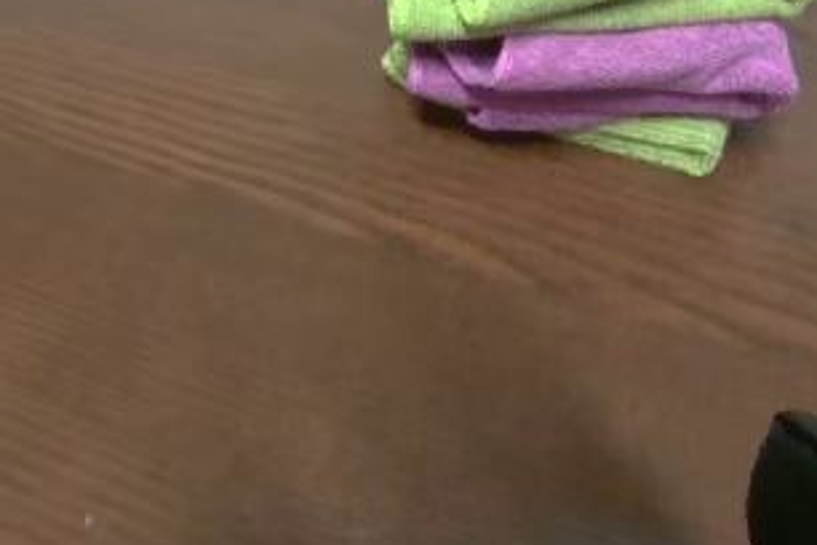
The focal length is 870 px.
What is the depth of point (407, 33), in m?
0.318
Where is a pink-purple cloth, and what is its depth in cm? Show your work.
Location: (535, 81)
Opposite edges: (409, 89), (791, 68)
Size in pixels = sqrt((791 - 409)^2 + (89 - 68)^2) = 383 px
Actual size: about 14.7 cm
Distance from the camera = focal length * actual size / size in pixels = 870 * 14.7 / 383 = 33.4 cm
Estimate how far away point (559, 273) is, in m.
0.323
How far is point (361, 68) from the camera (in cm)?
42.4
